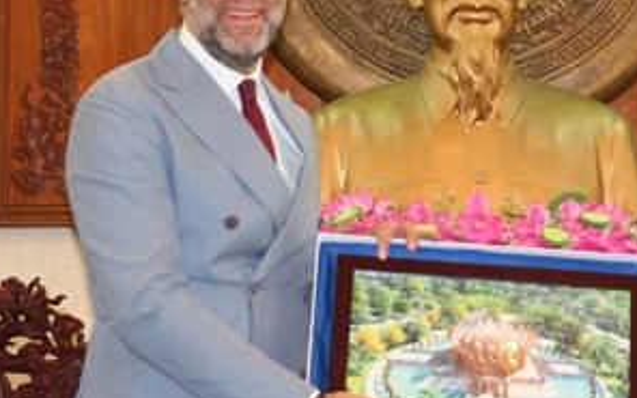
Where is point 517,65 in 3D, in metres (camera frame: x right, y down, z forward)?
(0.45, -0.30, 4.43)

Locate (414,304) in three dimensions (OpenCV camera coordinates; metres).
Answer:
(0.13, 0.15, 2.73)

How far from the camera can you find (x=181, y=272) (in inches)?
101

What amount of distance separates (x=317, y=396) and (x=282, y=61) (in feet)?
6.52

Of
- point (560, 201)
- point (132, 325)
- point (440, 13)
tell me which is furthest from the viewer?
point (440, 13)

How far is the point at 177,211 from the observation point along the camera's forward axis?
8.49 feet

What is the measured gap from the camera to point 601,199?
152 inches

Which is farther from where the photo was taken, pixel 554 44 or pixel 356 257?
pixel 554 44

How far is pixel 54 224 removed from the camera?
4.48 metres

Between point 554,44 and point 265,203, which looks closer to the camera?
point 265,203

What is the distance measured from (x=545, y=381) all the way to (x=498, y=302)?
5.1 inches

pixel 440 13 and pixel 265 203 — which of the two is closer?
pixel 265 203

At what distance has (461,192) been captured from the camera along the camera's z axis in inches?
153

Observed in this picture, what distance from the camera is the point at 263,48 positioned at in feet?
8.79

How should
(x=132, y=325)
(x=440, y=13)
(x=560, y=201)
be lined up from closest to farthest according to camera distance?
(x=132, y=325)
(x=560, y=201)
(x=440, y=13)

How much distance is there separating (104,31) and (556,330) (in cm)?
203

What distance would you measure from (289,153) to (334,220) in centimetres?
12

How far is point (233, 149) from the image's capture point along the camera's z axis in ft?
8.55

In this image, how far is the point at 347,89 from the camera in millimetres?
4419

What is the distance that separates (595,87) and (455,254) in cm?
176

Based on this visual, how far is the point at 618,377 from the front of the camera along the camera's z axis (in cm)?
266

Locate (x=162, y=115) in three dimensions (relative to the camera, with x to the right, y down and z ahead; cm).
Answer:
(-21, -11, 261)

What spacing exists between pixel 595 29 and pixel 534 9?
0.14 meters
